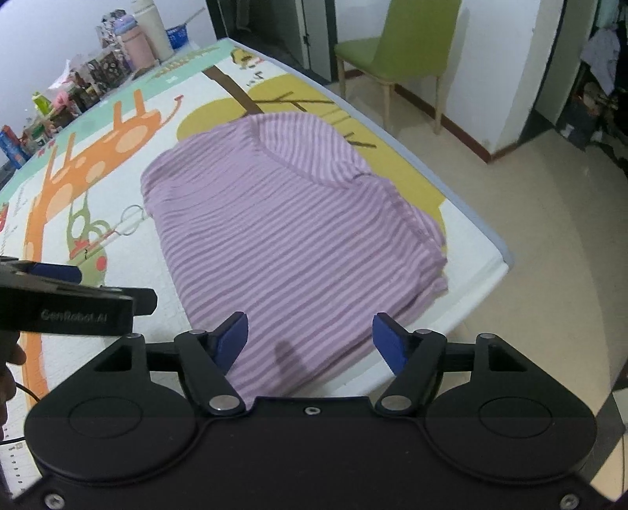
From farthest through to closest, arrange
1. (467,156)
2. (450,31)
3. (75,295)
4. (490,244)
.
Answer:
(467,156) > (450,31) > (490,244) > (75,295)

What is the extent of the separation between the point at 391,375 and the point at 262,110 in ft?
1.254

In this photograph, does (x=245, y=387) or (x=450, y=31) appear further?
(x=450, y=31)

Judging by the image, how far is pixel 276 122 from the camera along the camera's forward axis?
326 millimetres

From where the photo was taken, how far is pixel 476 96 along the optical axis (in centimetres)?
114.1

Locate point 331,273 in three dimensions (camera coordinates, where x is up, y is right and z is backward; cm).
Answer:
(-2.3, 1.5, -22.1)

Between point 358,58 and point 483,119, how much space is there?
2.255ft

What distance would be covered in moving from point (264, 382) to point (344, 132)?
0.992 feet

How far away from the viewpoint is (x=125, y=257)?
0.948 ft

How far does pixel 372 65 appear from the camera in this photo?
1070 millimetres

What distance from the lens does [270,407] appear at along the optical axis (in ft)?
0.176

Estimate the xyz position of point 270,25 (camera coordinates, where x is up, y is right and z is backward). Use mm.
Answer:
(2166, -399, -2293)

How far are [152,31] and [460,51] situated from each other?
1307 millimetres

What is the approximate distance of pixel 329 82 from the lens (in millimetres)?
1799

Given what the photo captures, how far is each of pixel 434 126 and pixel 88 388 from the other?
168.1 centimetres

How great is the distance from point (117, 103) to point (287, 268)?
0.697m

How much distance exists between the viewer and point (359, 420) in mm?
48

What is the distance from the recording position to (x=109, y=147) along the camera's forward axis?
1.399 feet

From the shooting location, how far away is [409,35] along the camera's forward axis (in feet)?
2.929

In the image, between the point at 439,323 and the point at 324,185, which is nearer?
the point at 439,323

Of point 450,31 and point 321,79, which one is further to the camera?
point 321,79

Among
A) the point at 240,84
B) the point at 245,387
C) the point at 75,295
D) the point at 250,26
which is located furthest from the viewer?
the point at 250,26

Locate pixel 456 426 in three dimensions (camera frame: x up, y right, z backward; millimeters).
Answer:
(-35, 28, -42)
